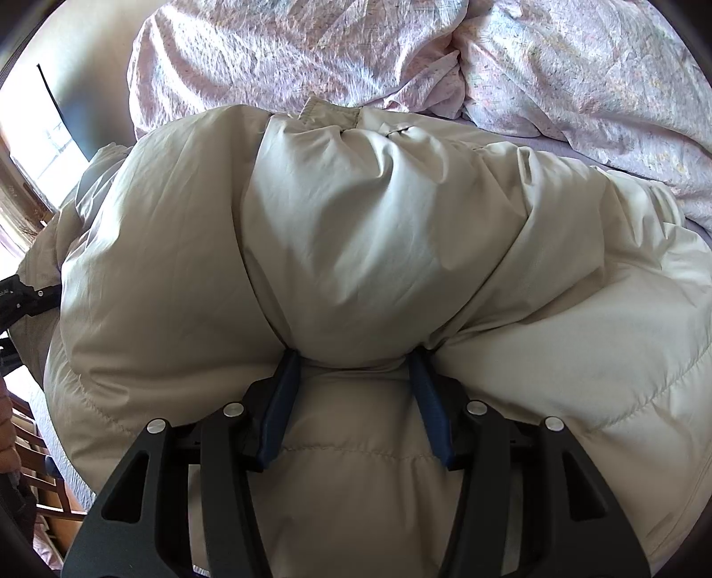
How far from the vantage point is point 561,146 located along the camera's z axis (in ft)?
0.74

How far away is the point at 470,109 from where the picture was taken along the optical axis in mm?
239

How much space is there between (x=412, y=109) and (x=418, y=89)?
0.082 ft

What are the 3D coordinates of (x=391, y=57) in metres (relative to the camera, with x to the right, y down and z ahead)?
(0.039, -0.245, 0.211)

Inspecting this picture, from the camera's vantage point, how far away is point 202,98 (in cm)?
26.5

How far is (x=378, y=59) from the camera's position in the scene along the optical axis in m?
0.21

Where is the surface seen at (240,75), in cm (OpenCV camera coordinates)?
(-14.3, -26.9, 24.5)

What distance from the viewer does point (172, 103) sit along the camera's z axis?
28.1cm

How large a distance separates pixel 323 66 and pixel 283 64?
49 mm

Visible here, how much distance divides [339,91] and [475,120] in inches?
6.16

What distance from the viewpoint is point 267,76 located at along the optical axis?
0.809 feet

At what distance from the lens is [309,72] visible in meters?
0.24

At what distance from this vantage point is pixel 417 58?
20.8cm

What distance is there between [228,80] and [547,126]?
0.40 meters

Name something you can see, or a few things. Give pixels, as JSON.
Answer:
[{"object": "jacket", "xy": [356, 249]}]
